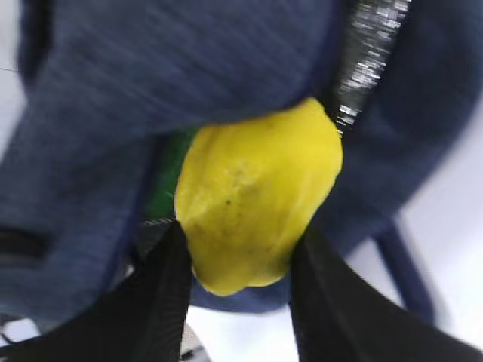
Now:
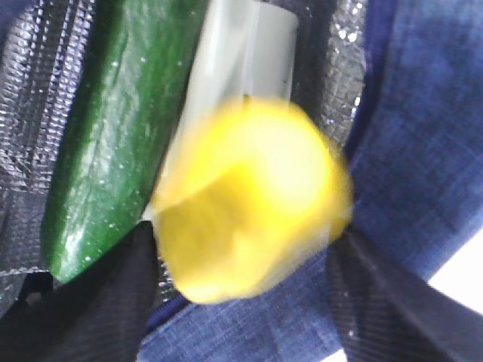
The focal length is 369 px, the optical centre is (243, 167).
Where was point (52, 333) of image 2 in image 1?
on the gripper
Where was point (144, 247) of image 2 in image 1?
on the gripper
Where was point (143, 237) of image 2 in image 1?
on the gripper
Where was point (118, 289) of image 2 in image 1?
on the gripper
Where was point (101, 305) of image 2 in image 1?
on the gripper
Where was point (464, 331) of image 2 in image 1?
on the gripper
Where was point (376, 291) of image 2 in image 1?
on the gripper
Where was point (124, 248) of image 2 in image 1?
on the gripper
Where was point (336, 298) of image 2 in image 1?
on the gripper
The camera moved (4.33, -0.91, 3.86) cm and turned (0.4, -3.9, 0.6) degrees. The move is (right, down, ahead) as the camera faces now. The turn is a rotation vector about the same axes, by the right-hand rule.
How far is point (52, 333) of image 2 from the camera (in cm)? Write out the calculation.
Match in image 1: it moves with the camera, so can't triangulate
Estimated depth ≈ 6.3 cm
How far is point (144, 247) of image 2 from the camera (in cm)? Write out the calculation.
Match in image 1: it moves with the camera, so can't triangulate
Estimated depth ≈ 9.7 cm
